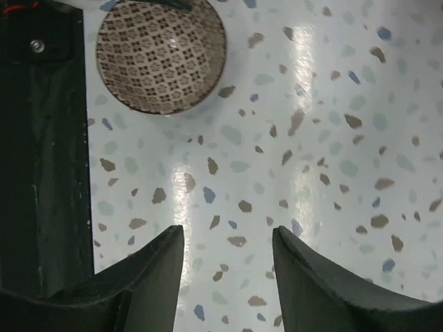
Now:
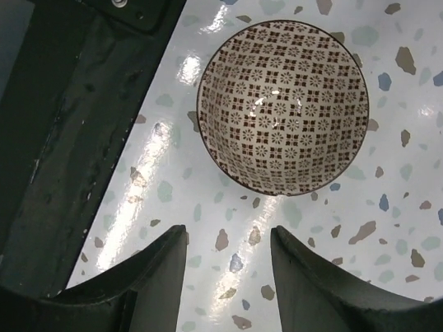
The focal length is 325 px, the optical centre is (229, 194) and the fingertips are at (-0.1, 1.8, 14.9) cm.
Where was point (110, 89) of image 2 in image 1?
[61, 111]
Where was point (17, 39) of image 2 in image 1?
out of view
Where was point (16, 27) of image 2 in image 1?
out of view
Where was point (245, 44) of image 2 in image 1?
[112, 34]
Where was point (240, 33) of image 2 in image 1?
[103, 27]
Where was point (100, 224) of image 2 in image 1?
[97, 212]
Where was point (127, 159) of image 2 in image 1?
[94, 155]
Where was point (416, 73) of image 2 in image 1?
out of view
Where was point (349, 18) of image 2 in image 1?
out of view
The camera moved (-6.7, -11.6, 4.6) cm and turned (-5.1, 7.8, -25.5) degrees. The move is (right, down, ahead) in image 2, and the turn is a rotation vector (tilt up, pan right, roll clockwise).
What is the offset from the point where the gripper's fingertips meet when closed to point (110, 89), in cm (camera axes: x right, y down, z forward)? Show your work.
In image 1: (61, 111)
Lens distortion: small
With the camera's turn undone = (61, 111) rotated by (5.1, -7.8, 25.5) degrees = (61, -11)
Parallax in y = -11 - 89 = -100 px
Pixels from centre = -11 - 194 = -205 px
Depth = (focal length * move down - pixels from centre * move ahead) / parallax = (325 * (-11.6) - (-205) * 4.6) / (-100) = (-3770 - (-943)) / (-100) = -2827 / (-100) = 28.3 cm
Right of the camera = (x - centre x) * depth / focal length = (110 - 229) * 28.3 / 325 = -10.4 cm
Down from the camera = (y - centre y) * depth / focal length = (89 - 194) * 28.3 / 325 = -9.1 cm
From the fingertips = (right, down, depth) - fingertips = (-10.4, -9.1, 28.3) - (-0.1, 1.8, 14.9) = (-10.3, -10.9, 13.4) cm
Is that point where the fingertips would close? no
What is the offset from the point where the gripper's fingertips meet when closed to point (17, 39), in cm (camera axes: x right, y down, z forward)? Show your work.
In image 1: out of view, so can't triangulate
Depth by eye ~ 27.2 cm
Right of the camera ~ -18.0 cm
Down from the camera ~ -13.2 cm
From the fingertips = (right, down, depth) - fingertips = (-18.0, -13.2, 27.2) - (-0.1, 1.8, 14.9) = (-17.9, -15.0, 12.3) cm
Is that point where the fingertips would close? no
